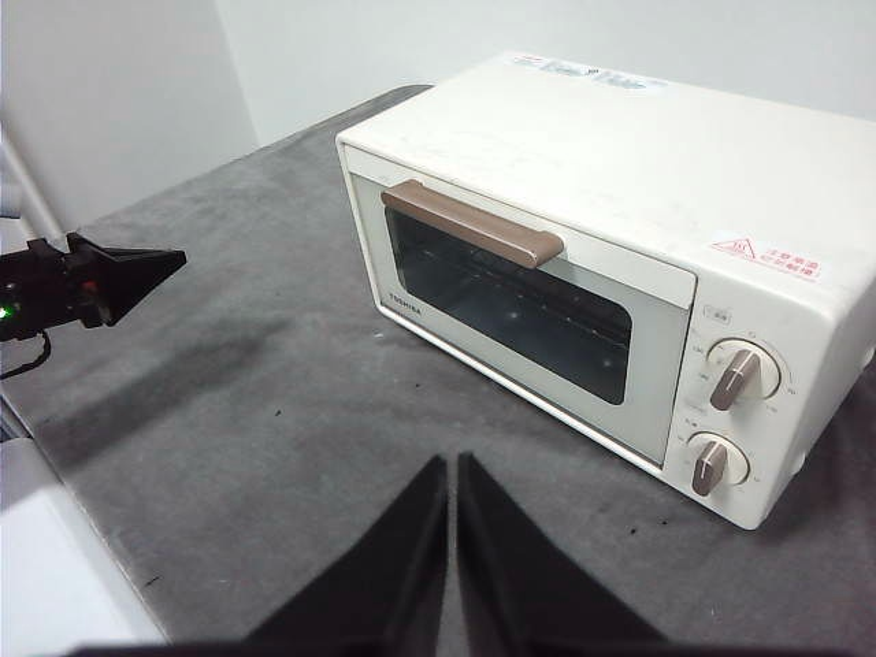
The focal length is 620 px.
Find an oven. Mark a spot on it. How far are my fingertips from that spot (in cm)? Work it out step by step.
Where the fingertips would meet: pixel (454, 474), depth ≈ 12.3 cm
Oven: pixel (602, 262), depth ≈ 35.0 cm
Forward = object depth - fingertip depth = 35.0 - 12.3 = 22.7 cm
Right of the fingertips ≈ 8.6 cm
Down from the fingertips ≈ -6.6 cm
Total distance = √(forward² + right² + down²) = √(22.7² + 8.6² + (-6.6)²) = 25.2 cm
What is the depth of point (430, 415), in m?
0.516
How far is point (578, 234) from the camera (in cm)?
35.3
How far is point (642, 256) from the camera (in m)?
0.328
